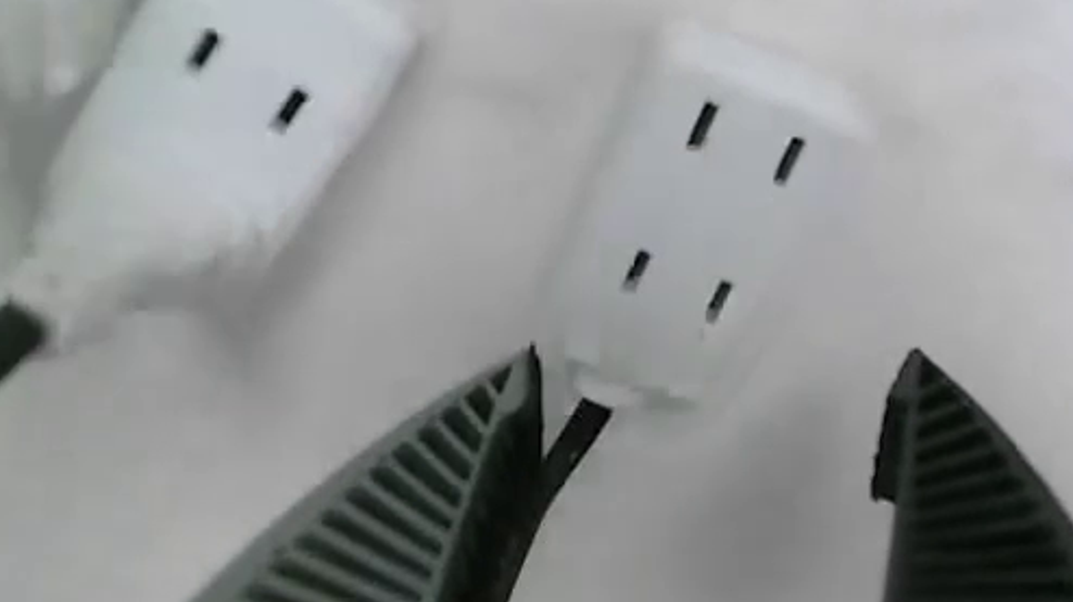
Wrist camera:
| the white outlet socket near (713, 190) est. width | 3 centimeters |
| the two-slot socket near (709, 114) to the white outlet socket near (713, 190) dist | 1 centimeter |
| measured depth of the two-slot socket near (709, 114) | 13 centimeters |
